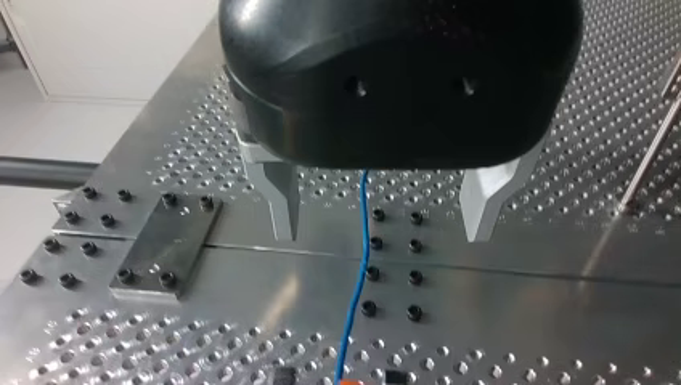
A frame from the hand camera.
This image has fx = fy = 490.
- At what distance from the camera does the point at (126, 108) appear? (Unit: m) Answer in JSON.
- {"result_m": 1.762}
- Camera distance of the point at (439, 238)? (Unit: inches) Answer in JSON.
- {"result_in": 14.7}
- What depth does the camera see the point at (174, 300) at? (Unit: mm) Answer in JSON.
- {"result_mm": 333}
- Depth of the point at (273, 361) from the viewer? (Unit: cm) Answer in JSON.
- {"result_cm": 29.9}
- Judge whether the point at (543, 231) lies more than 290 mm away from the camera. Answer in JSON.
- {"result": true}
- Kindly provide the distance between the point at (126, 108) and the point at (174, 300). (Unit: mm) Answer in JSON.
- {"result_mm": 1635}
